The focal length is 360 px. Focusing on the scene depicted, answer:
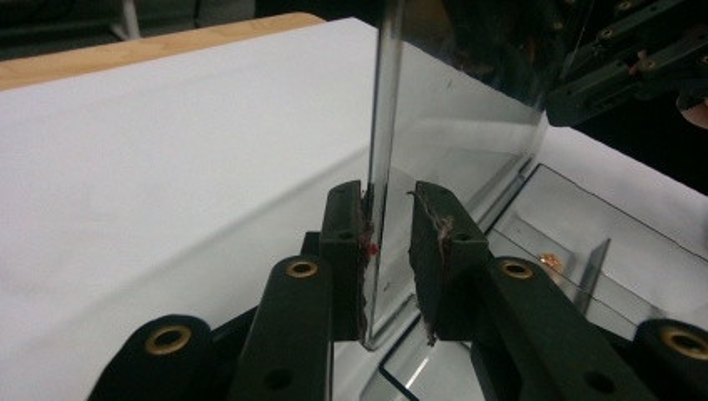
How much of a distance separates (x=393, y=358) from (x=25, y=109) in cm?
27.4

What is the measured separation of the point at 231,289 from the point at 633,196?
342 mm

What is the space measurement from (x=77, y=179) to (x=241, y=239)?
0.100 m

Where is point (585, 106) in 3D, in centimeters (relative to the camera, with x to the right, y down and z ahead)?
(12.6, -5.2, 19.6)

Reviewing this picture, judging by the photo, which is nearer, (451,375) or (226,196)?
(451,375)

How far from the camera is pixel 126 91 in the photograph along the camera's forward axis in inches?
10.61

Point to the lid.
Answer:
(466, 126)

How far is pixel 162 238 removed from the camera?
0.616 feet

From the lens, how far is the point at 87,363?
141 mm

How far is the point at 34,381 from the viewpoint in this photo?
13.4 cm

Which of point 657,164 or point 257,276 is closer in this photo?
point 257,276

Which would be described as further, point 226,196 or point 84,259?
point 226,196

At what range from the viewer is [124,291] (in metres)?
0.164

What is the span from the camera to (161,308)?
16.2cm

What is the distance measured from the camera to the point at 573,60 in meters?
0.214

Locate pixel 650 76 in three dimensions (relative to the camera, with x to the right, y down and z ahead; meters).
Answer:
(0.147, -0.062, 0.179)

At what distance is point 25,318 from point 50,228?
0.161 ft

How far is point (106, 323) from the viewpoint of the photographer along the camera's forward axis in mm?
153
